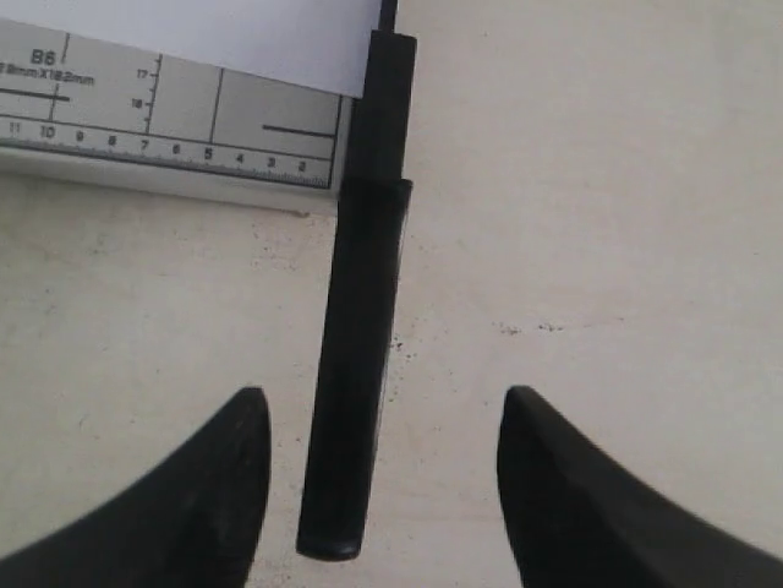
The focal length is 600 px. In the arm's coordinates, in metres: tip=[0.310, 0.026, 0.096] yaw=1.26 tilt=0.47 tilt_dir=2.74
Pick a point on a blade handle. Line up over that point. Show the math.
Blade handle: pixel (356, 369)
Going straight down, the gripper lands at: (387, 428)
Error right in the picture ≈ -0.006 m
Error up in the picture ≈ 0.013 m
Picture right, in the arm's axes = (cos(yaw), sin(yaw)) = (cos(1.26), sin(1.26)) = (0.306, 0.952)
Picture up, in the arm's axes = (-sin(yaw), cos(yaw)) = (-0.952, 0.306)
Move = error right × picture right + error up × picture up = -0.006 × (0.306, 0.952) + 0.013 × (-0.952, 0.306) = (-0.014, -0.002) m
New position = tip + move = (0.310, 0.026) + (-0.014, -0.002) = (0.296, 0.024) m
Length of the move = √((-0.014)² + (-0.002)²) = 0.014 m
Lined up before moving (within 0.02 m)? 0.014 < 0.02, so yes
